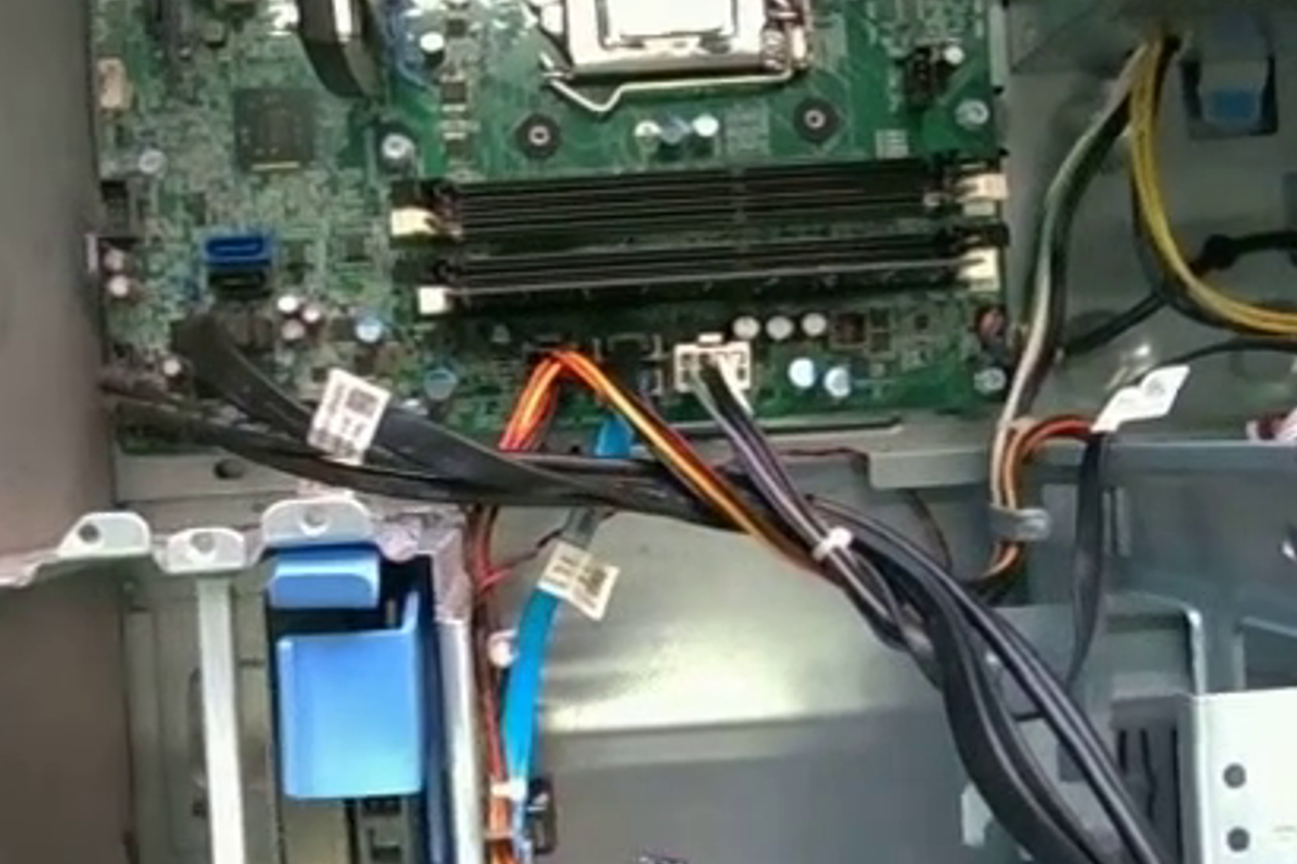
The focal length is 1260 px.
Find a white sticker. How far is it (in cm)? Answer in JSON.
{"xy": [352, 406], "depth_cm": 26.7}
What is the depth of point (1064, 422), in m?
0.312
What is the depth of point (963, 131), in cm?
33.8
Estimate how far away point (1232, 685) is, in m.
0.242
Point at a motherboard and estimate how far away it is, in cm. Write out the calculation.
Position in the image: (536, 14)
Edges: (94, 60), (989, 45)
Span in the image = √((989 - 94)² + (60 - 45)²) = 895 px
Real span ≈ 24.4 cm
Depth = focal length × real span / span in the image = 1260 × 24.4 / 895 = 34.4 cm
